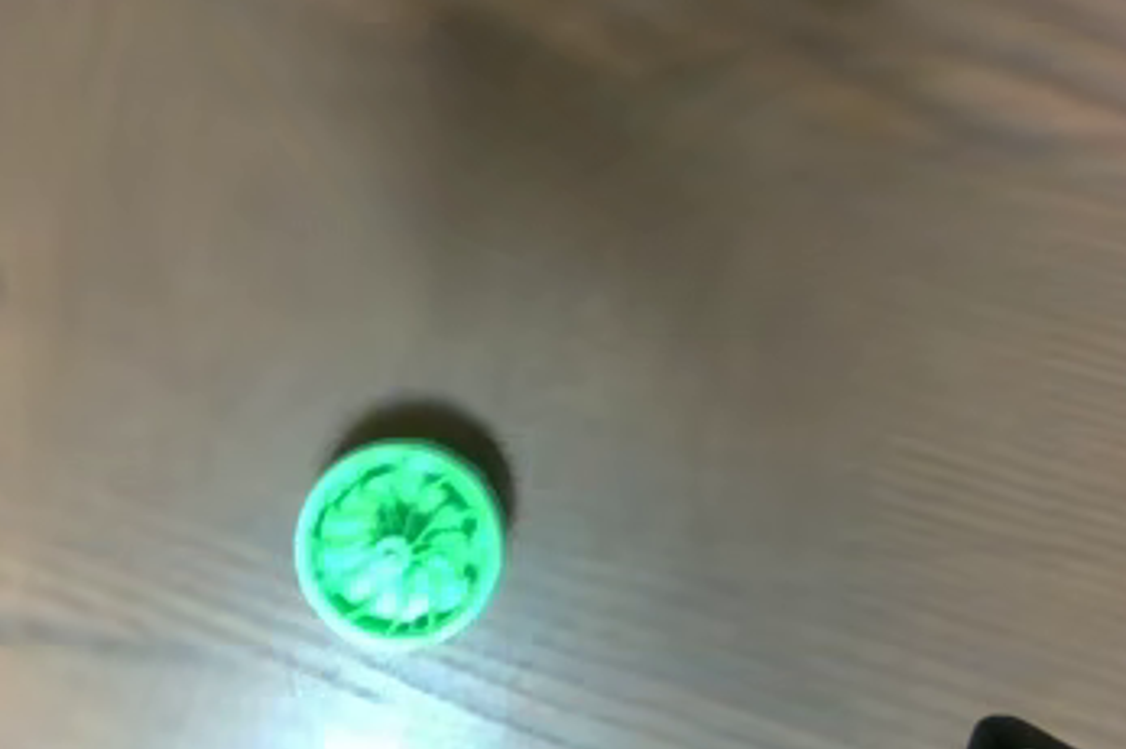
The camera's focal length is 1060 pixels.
how wide is the green disc, more than 5 inches? Yes or no?
no
